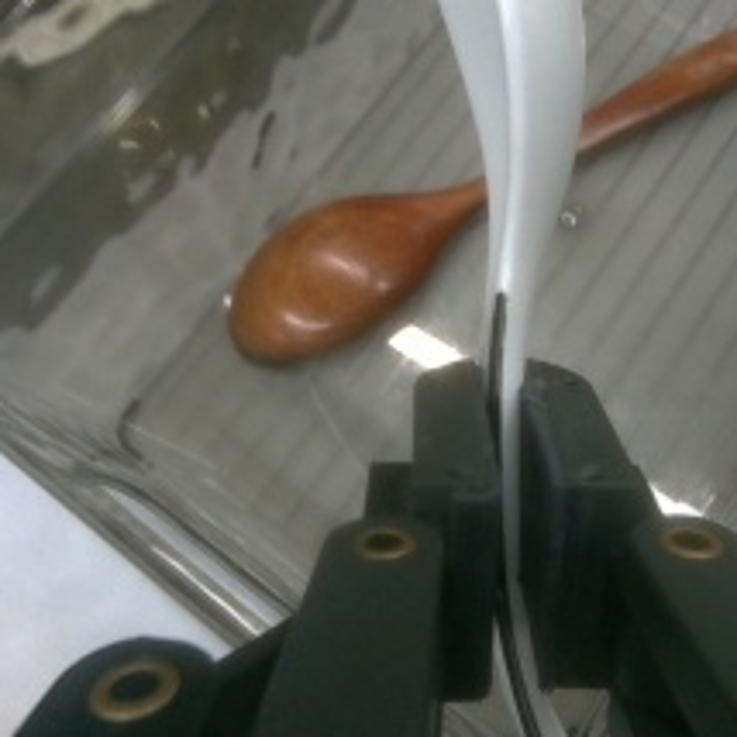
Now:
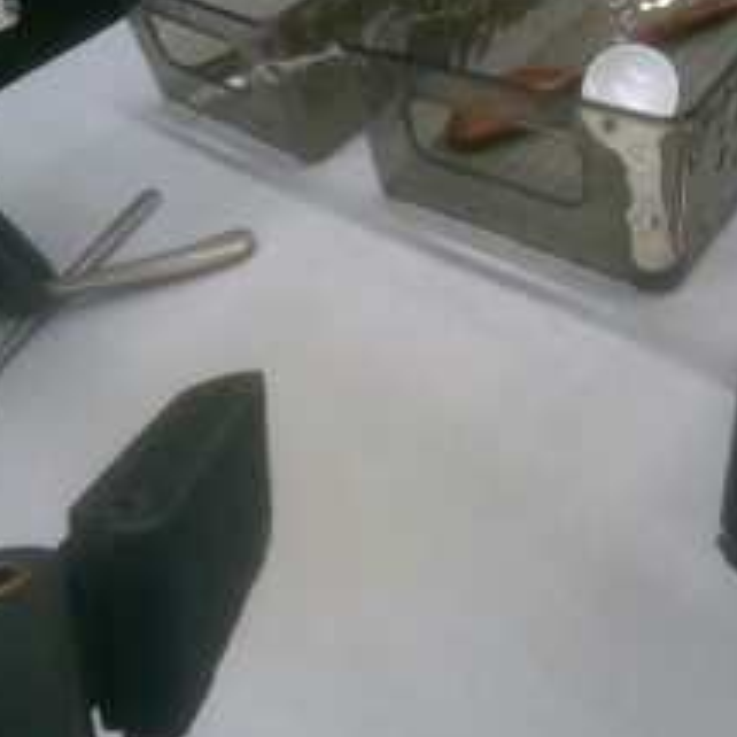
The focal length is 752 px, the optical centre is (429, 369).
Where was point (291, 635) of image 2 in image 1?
out of view
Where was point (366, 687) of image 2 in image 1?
out of view
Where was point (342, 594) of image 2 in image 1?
out of view
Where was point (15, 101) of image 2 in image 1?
out of view
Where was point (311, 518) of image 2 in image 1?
out of view
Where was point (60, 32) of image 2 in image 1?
out of view
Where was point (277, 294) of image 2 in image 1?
out of view
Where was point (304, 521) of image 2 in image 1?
out of view
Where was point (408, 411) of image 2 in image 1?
out of view
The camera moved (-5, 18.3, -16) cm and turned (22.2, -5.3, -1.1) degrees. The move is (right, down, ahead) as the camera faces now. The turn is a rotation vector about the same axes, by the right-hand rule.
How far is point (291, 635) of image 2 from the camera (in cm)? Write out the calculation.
Match in image 1: out of view, so can't triangulate
Estimated depth ≈ 22.6 cm
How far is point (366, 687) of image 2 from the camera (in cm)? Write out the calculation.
Match in image 1: out of view, so can't triangulate
Estimated depth ≈ 21.2 cm
